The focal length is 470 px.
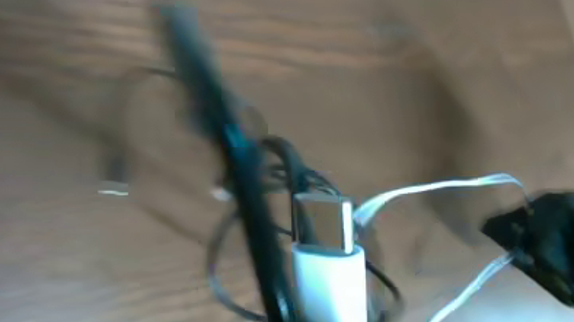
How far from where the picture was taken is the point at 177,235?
0.348 m

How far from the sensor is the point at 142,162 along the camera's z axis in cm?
34.7

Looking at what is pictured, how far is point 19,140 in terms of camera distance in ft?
1.010

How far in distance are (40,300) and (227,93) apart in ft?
0.670

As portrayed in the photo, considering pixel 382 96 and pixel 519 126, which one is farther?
pixel 519 126

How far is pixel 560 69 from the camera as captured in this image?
776mm

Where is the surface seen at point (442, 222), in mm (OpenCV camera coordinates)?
(173, 68, 515)

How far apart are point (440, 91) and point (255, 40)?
0.844ft

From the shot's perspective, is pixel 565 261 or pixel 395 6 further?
pixel 395 6

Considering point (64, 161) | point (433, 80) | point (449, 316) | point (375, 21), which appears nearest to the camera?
point (64, 161)

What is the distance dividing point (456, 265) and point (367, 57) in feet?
0.816

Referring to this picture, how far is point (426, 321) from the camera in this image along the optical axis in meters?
0.465

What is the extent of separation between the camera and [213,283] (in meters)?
0.354

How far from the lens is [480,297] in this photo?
51.9 cm

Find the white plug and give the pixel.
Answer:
(329, 289)

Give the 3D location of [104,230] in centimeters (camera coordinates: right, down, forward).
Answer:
(-12.1, 4.7, 32.2)

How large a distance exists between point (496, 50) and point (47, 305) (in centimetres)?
63.5

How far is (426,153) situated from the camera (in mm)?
526
